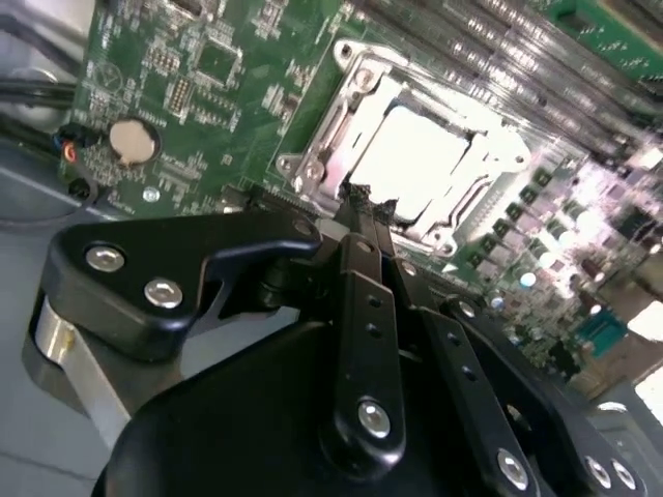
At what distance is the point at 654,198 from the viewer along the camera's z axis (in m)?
0.20

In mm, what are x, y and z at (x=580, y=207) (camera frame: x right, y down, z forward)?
(123, -19, 200)

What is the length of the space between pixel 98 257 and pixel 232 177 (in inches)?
5.15

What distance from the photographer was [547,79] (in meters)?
0.17

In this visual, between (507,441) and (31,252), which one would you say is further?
(31,252)

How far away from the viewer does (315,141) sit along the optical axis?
0.603ft

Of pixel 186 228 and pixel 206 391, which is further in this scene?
pixel 186 228

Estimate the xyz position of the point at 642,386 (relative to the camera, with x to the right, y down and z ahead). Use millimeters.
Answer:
(161, 72, 209)

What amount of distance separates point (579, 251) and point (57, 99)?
0.886 feet

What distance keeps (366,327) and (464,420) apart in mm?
24

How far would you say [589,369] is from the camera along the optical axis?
0.760ft

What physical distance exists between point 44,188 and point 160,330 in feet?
0.56

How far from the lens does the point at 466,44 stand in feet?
0.54

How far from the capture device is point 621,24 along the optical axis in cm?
13.6

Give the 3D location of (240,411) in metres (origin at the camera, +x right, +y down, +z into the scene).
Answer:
(-0.014, 0.025, 0.062)

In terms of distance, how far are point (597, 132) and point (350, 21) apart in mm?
119

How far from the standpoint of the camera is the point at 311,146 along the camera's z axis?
7.29 inches

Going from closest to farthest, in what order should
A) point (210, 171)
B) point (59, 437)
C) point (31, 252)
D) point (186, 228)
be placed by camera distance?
point (186, 228) < point (59, 437) < point (31, 252) < point (210, 171)

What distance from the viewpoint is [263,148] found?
19.1cm

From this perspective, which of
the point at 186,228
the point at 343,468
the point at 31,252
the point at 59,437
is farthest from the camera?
the point at 31,252

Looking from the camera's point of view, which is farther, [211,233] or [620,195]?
[620,195]

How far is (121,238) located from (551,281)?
0.22 metres

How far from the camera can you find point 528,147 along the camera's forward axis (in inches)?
7.42
